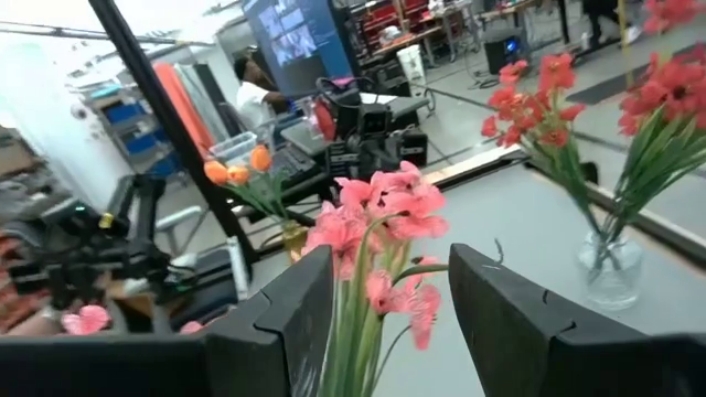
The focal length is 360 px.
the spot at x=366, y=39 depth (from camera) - 5.1 m
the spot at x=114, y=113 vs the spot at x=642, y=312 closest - the spot at x=642, y=312
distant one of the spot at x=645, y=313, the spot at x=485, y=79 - the spot at x=485, y=79
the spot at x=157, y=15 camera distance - 4.4 m
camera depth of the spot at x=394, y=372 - 0.5 m
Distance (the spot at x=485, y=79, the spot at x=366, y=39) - 1.8 m
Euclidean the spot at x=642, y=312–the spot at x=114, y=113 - 5.3 m
